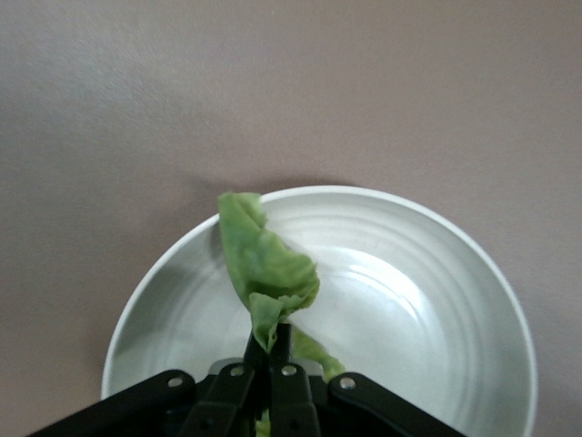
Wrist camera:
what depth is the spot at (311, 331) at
17.2 centimetres
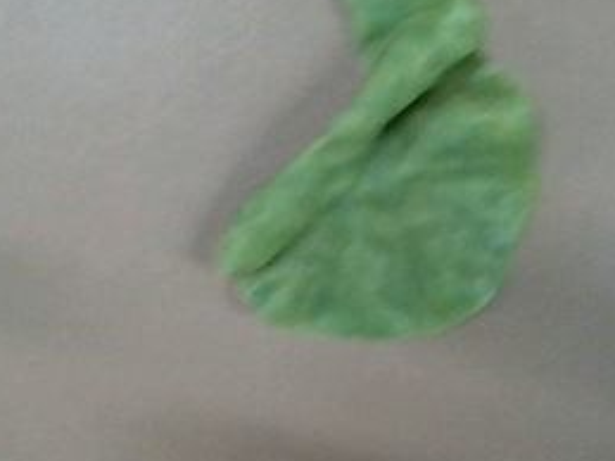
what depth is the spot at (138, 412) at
31.4 centimetres
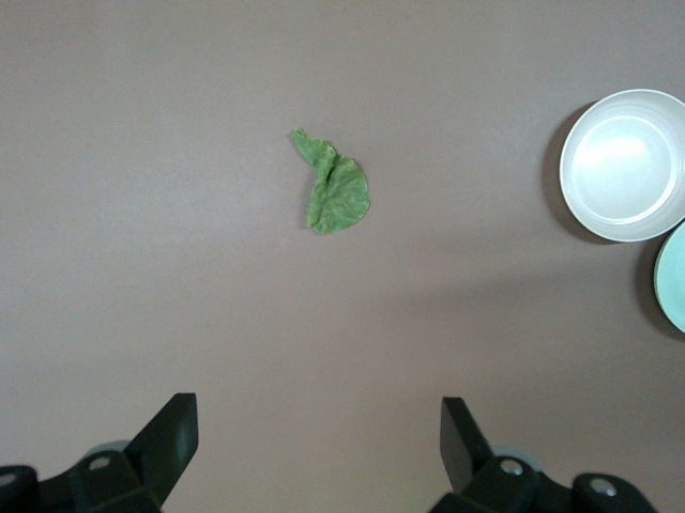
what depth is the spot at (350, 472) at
62.3 centimetres
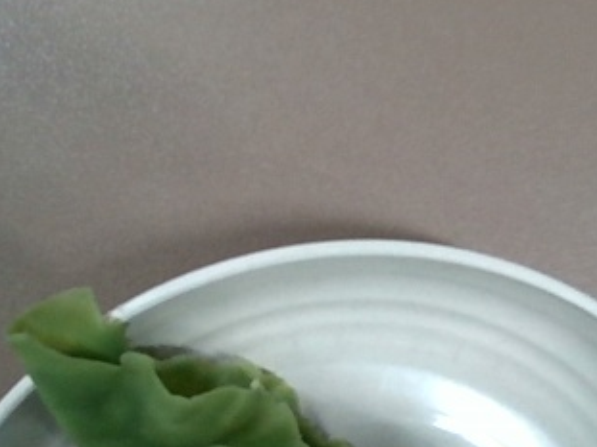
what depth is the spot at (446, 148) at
17.7 centimetres
